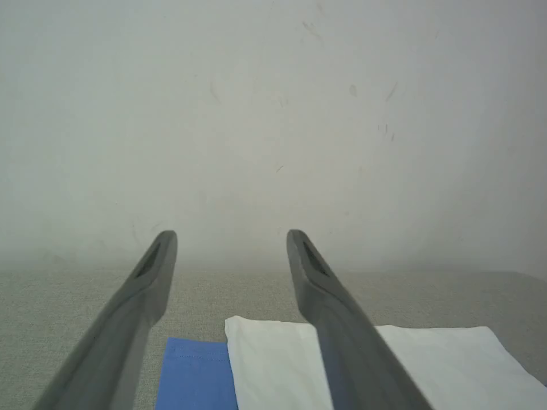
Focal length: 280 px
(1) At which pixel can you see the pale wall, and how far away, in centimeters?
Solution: (244,113), 38.5cm
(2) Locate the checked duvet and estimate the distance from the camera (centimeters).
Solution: Not found.
